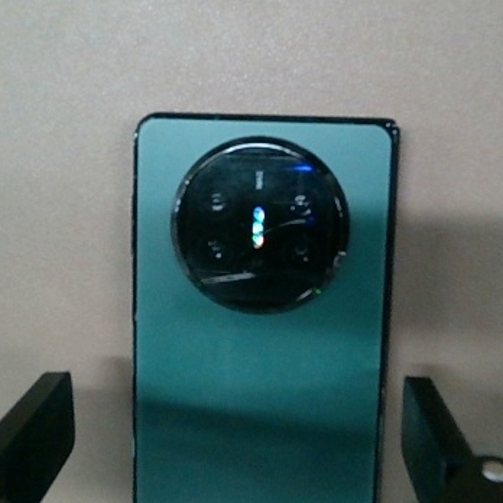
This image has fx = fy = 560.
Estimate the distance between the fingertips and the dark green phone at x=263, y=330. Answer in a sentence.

Right now, the dark green phone at x=263, y=330 is 0.025 meters from the gripper tips.

